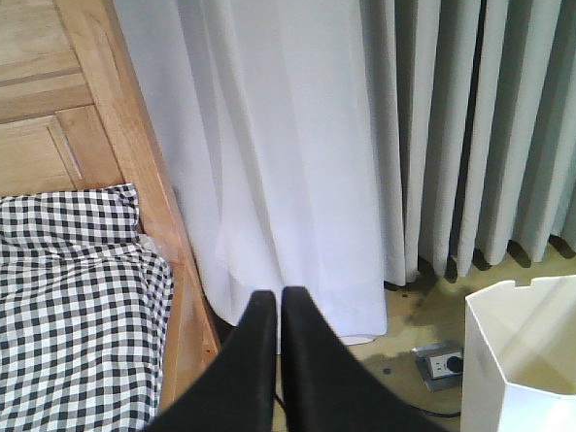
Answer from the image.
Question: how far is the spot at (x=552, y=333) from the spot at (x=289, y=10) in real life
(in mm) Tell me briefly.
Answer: From the spot at (x=289, y=10) to the spot at (x=552, y=333) it is 689 millimeters.

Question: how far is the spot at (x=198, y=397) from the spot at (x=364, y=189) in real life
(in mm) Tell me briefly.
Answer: From the spot at (x=364, y=189) to the spot at (x=198, y=397) it is 950 millimeters.

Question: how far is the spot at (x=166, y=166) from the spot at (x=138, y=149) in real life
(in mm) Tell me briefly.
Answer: From the spot at (x=138, y=149) to the spot at (x=166, y=166) it is 129 millimeters.

